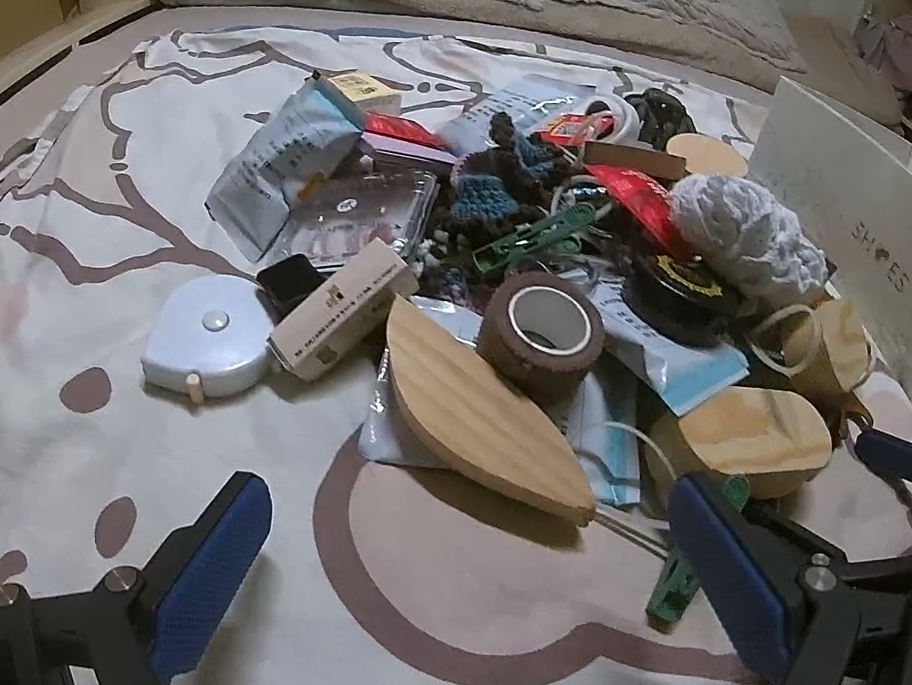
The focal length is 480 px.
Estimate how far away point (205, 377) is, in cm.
15.6
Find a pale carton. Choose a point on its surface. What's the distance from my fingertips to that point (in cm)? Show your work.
Where the fingertips would meet: pixel (460, 474), depth: about 13.1 cm
Pale carton: pixel (346, 314), depth: about 16.7 cm
Ahead = object depth - fingertip depth = 16.7 - 13.1 = 3.6 cm
Right of the fingertips: about -4.0 cm
Down from the fingertips: about -4.7 cm
Distance = sqrt(ahead^2 + right^2 + down^2) = sqrt(3.6^2 + (-4.0)^2 + (-4.7)^2) = 7.1 cm
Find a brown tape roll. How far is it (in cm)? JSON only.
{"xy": [541, 337], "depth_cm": 15.4}
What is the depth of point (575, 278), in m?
0.18
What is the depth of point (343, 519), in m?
0.14
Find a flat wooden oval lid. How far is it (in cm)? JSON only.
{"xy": [478, 415], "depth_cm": 14.6}
